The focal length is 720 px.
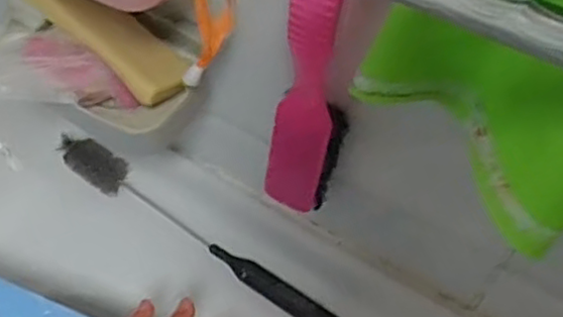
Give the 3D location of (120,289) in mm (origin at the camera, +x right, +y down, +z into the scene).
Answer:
(-133, 109, 582)

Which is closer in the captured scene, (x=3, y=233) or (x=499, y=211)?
(x=499, y=211)

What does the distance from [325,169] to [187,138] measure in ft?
0.51

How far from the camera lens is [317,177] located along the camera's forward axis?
19.44 inches

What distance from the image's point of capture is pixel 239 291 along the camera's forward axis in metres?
0.57

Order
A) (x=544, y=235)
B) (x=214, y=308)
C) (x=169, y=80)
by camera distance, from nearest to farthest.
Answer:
(x=544, y=235) < (x=169, y=80) < (x=214, y=308)

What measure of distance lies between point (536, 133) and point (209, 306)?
352mm

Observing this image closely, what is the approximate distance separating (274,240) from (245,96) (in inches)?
4.99

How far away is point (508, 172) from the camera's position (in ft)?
0.96

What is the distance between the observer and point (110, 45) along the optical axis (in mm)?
444

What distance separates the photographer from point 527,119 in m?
0.29

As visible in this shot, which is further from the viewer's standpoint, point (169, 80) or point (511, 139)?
point (169, 80)

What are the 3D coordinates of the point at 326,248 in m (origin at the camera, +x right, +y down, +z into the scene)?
(0.034, 0.072, 0.580)

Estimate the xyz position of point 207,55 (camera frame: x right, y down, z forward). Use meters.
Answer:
(-0.043, -0.060, 0.412)

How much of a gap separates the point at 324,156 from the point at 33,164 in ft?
0.90

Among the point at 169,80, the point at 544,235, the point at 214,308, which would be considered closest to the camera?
the point at 544,235

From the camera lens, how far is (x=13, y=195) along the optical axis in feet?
1.96

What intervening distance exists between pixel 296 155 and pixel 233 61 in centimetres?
8.7

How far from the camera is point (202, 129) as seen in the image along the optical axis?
590mm

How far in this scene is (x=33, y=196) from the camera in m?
0.60

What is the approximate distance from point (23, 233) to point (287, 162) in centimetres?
25.3

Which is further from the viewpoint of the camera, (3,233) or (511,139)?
(3,233)

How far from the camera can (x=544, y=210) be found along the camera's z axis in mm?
285
